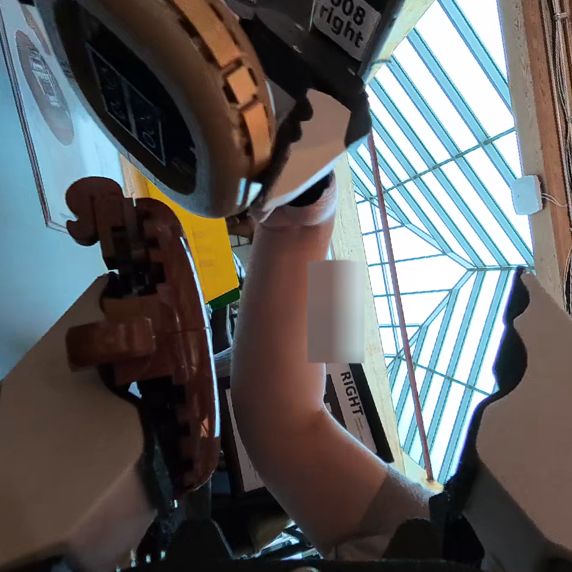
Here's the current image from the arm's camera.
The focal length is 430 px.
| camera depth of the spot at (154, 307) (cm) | 8.5 |
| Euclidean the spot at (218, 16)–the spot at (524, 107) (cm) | 314.7 |
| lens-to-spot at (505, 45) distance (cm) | 270.9 |
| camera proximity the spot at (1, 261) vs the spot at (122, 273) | spot at (122, 273) |
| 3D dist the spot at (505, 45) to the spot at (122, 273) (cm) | 337.8 |
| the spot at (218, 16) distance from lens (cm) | 12.6 |
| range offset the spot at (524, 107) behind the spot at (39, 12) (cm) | 249.2 |
